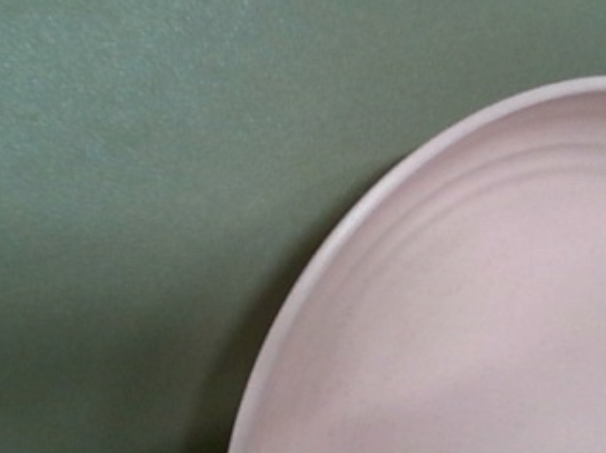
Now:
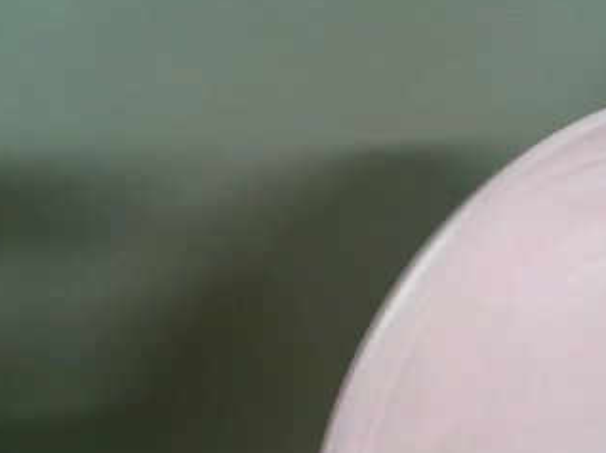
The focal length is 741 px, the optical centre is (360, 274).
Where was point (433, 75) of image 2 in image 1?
out of view
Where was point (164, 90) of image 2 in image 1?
out of view
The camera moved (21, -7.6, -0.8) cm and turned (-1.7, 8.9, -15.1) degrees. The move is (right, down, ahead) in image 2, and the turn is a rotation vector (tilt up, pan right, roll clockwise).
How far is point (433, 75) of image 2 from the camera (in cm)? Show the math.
Same point in image 1: out of view, so can't triangulate
Depth by eye ≈ 28.7 cm
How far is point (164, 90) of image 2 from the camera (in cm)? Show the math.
Same point in image 1: out of view, so can't triangulate
Depth by eye ≈ 24.1 cm
